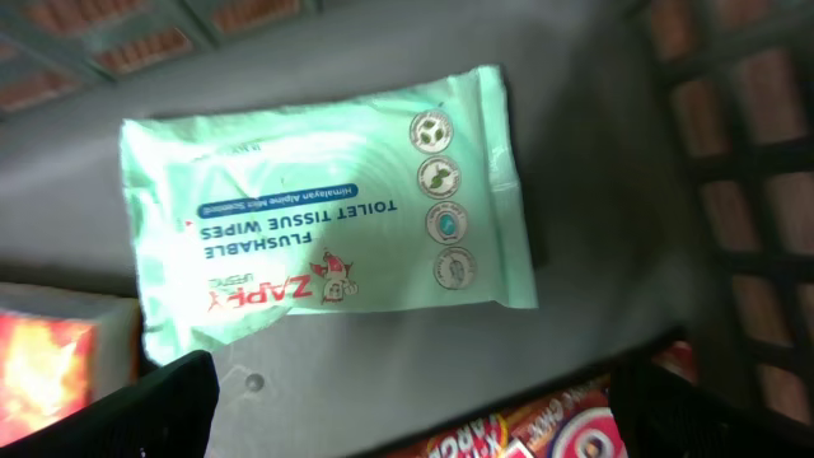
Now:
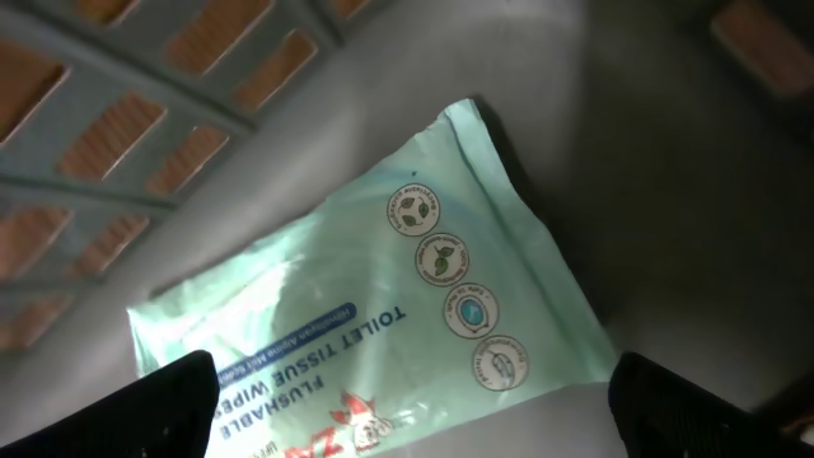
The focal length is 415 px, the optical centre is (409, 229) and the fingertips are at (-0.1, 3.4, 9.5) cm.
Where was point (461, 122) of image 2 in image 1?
[486, 82]
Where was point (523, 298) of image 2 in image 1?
[486, 227]
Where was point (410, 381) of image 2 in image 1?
[384, 259]
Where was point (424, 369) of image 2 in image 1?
[398, 254]
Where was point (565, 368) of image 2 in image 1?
[496, 288]
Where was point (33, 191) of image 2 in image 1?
out of view
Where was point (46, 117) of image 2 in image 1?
out of view
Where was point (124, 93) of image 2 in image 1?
out of view
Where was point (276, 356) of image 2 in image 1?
[277, 205]
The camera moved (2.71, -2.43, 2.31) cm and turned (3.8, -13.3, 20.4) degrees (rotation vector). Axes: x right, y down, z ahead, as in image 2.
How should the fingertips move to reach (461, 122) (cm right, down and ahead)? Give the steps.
Same point in image 1: (486, 82)
Lens distortion: small
Without the rotation = (486, 82) rotated by (-3.8, 13.3, -20.4) degrees = (532, 69)
Disparity in x = 532 − 461 = 71 px
Pixels from centre = 532 − 409 = 123 px
Depth = (focal length × move right − pixels from centre × move ahead) ÷ disparity = (415 × 2.71 − 123 × 2.31) ÷ 71 = (1124.65 − 284.13) ÷ 71 = 840.52 ÷ 71 = 11.8 cm
Right of the camera = (x − centre x) × depth ÷ focal length = (461 − 409) × 11.8 ÷ 415 = 1.5 cm
Down from the camera = (y − centre y) × depth ÷ focal length = (122 − 229) × 11.8 ÷ 415 = -3.0 cm
Offset = (right, down, depth) − fingertips = (1.5, -3.0, 11.8) − (-0.1, 3.4, 9.5) = (1.6, -6.4, 2.3) cm
If I closed now, would that point be between the fingertips? no
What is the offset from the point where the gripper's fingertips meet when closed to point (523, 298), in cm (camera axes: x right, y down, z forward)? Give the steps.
Same point in image 1: (486, 227)
Lens distortion: small
Without the rotation = (486, 227) rotated by (-3.8, 13.3, -20.4) degrees = (589, 208)
Disparity in y = 208 − 298 = -90 px
Pixels from centre = 208 − 229 = -21 px
Depth = (focal length × move down − pixels from centre × move ahead) ÷ disparity = (415 × (-2.43) − (-21) × 2.31) ÷ (-90) = (-1008.45 − (-48.51)) ÷ (-90) = -959.94 ÷ (-90) = 10.7 cm
Right of the camera = (x − centre x) × depth ÷ focal length = (523 − 409) × 10.7 ÷ 415 = 2.9 cm
Down from the camera = (y − centre y) × depth ÷ focal length = (298 − 229) × 10.7 ÷ 415 = 1.8 cm
Offset = (right, down, depth) − fingertips = (2.9, 1.8, 10.7) − (-0.1, 3.4, 9.5) = (3.0, -1.6, 1.2) cm
If I closed now, would that point be between the fingertips? no
